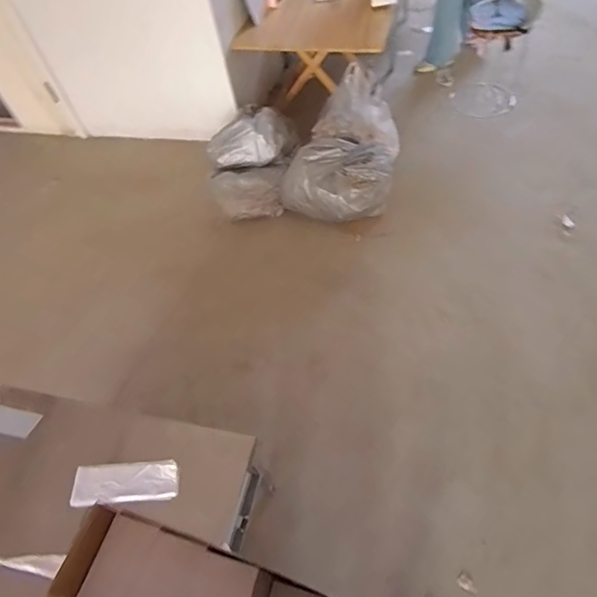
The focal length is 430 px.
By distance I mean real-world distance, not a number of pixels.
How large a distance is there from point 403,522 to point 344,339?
2.325ft

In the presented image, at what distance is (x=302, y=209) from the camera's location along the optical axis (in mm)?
2143

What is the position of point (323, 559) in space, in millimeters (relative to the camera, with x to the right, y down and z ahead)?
(77, 798, 1313)

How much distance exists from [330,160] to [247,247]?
63.3 cm

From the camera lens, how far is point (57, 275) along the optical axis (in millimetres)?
2337

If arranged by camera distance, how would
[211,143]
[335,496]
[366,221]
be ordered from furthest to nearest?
[211,143]
[366,221]
[335,496]

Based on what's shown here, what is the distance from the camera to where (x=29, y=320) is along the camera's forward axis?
2.29 m

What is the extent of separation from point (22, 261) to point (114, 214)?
531 mm

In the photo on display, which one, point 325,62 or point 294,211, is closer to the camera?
point 294,211

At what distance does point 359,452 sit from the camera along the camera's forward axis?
1606mm

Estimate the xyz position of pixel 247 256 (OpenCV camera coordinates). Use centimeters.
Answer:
(-27.3, -22.7, 231.0)

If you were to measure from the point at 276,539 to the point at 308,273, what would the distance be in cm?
116.0

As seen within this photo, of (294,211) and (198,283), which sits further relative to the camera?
(198,283)

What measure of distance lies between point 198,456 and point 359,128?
2.00 metres

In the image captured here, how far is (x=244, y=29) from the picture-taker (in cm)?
250.3

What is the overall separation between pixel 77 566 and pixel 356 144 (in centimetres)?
191.3

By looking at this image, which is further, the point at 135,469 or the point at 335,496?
the point at 335,496

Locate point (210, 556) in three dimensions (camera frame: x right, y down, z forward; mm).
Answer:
(-129, 381, 632)

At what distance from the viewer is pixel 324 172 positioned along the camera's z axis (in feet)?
6.69

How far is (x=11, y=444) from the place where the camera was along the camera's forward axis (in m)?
2.32

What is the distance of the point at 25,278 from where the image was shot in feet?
7.50

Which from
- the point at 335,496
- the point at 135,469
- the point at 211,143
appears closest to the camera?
the point at 135,469

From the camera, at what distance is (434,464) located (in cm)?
157.7
